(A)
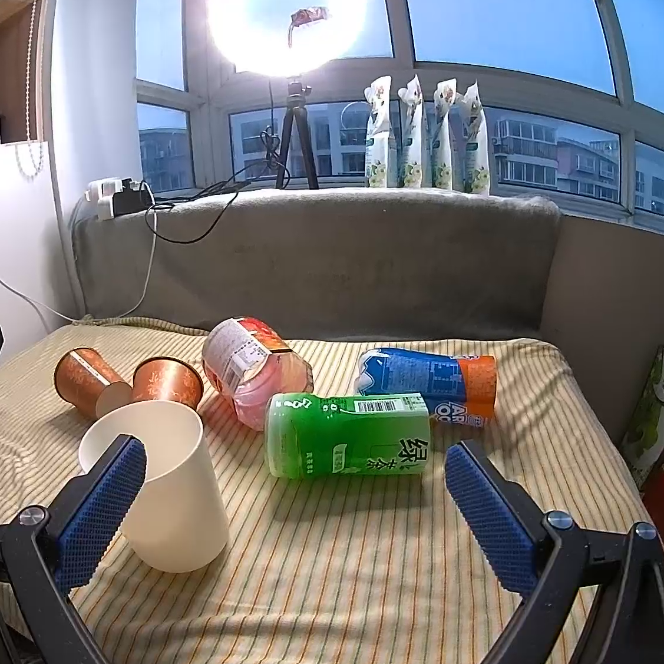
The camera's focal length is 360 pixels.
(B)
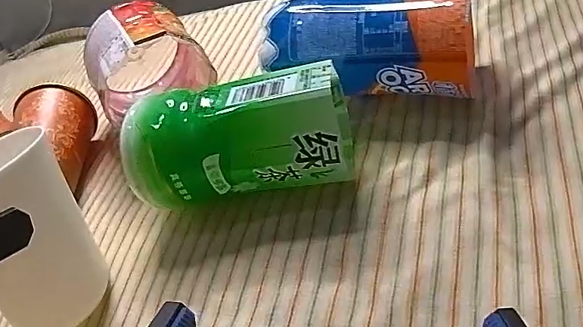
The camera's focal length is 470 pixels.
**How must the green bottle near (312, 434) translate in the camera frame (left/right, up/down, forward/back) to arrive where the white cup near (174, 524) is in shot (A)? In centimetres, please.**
left: 8, down: 3, back: 7

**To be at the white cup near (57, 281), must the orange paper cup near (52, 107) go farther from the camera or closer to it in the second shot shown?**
closer

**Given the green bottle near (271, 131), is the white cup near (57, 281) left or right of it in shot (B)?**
left

